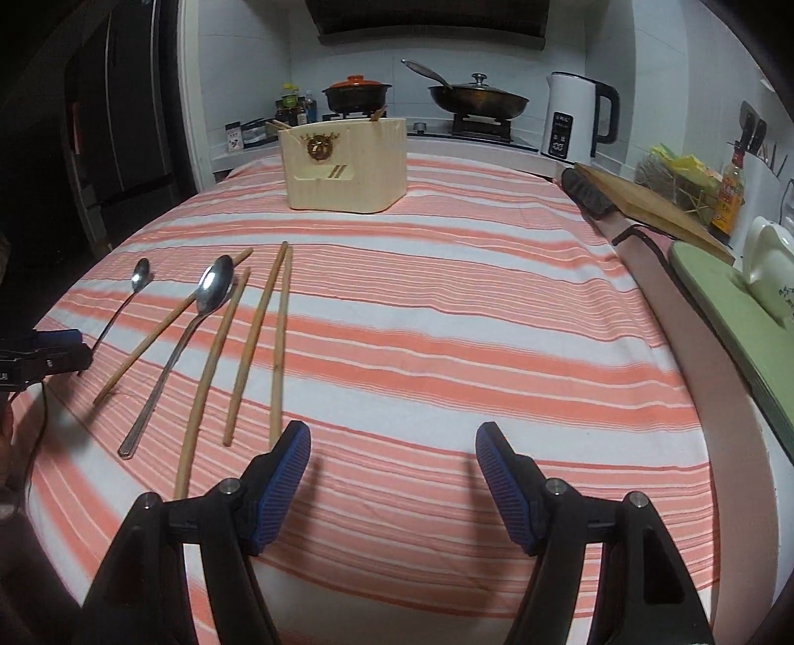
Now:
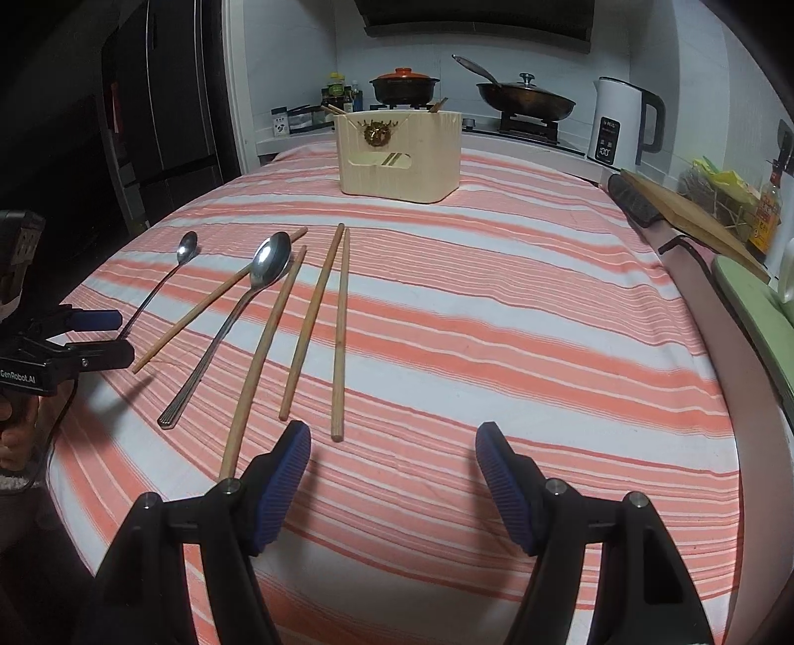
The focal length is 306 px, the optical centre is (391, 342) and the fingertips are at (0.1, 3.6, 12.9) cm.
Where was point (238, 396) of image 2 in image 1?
[186, 424]
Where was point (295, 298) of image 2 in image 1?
[237, 322]
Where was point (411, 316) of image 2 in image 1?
[350, 333]
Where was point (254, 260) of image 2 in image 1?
[200, 286]
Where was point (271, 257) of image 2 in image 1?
[215, 281]
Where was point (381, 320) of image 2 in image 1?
[320, 340]
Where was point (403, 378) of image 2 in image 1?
[339, 398]
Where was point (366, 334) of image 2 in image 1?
[305, 355]
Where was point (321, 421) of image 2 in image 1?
[261, 445]
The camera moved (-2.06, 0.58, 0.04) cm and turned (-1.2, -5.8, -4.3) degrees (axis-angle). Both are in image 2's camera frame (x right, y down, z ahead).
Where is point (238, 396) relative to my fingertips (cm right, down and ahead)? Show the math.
Match in image 1: (186, 424)
Lens distortion: too large to triangulate
Depth by eye ≈ 16.3 cm
Right of the camera ≈ -9.0 cm
Down from the camera ≈ 3.2 cm
Offset = (right, down, depth) - fingertips = (-9.0, 3.2, 16.3) - (0.1, 3.6, 12.9) = (-9.1, -0.4, 3.4) cm
Between the fingers? no
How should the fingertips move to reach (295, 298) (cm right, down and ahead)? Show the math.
Match in image 1: (237, 322)
Lens distortion: too large to triangulate
Depth by eye ≈ 22.8 cm
Right of the camera ≈ -7.5 cm
Down from the camera ≈ -3.4 cm
Offset = (right, down, depth) - fingertips = (-7.5, -3.4, 22.8) - (0.1, 3.6, 12.9) = (-7.6, -7.0, 9.9) cm
Between the fingers? no
